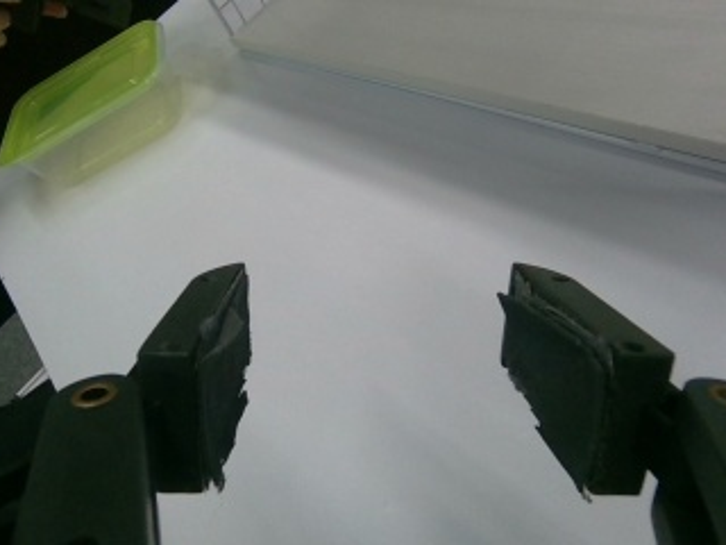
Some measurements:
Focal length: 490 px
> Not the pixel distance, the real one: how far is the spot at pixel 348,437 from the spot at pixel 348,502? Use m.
0.025 meters
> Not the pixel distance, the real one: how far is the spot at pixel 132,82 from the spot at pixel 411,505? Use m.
0.338 meters
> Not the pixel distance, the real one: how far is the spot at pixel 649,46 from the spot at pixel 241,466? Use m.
0.266 meters
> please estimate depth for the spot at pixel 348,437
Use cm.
20.2 centimeters
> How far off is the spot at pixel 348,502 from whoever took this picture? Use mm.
187 millimeters
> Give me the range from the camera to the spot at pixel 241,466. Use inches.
8.3 inches
